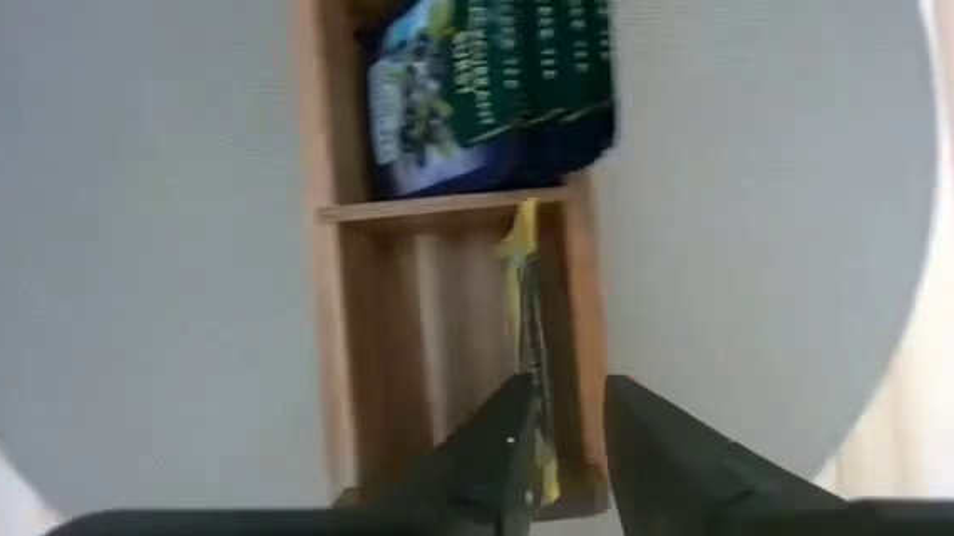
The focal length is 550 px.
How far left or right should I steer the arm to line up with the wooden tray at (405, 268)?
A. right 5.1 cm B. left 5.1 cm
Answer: B. left 5.1 cm
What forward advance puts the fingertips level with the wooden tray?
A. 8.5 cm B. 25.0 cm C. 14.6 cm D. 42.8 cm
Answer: A. 8.5 cm
